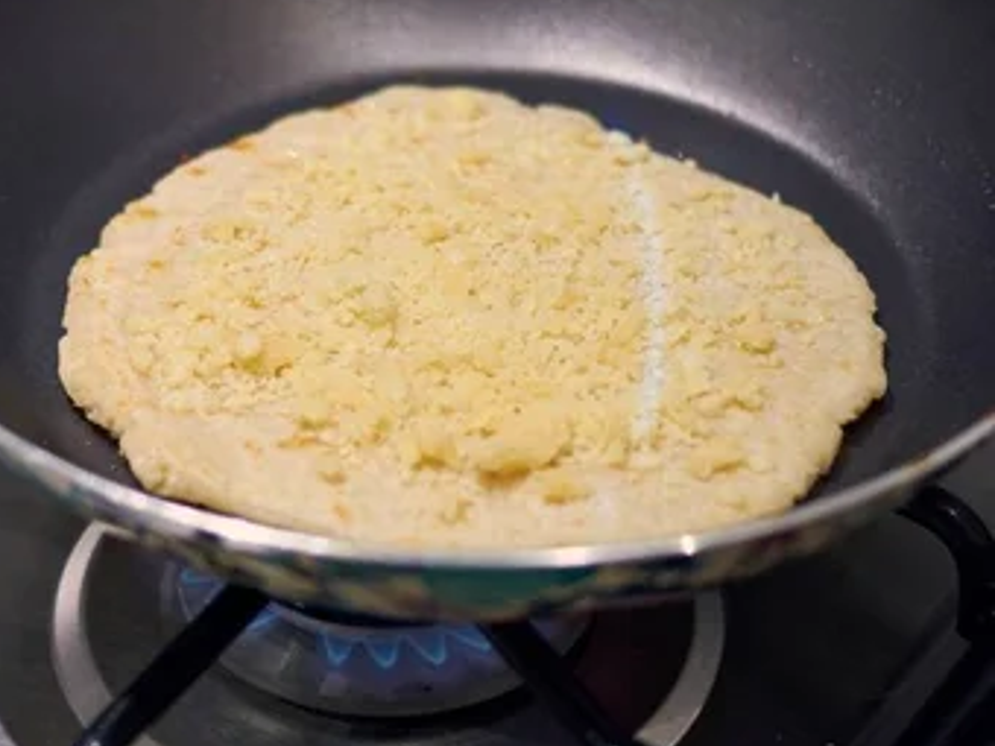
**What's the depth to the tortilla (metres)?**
It's roughly 0.647 m from the lens.

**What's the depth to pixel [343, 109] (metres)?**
It's roughly 0.716 m from the lens.

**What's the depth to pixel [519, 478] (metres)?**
It's roughly 0.619 m from the lens.

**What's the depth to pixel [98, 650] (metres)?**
It's roughly 0.628 m from the lens.

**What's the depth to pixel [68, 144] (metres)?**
It's roughly 0.709 m from the lens.

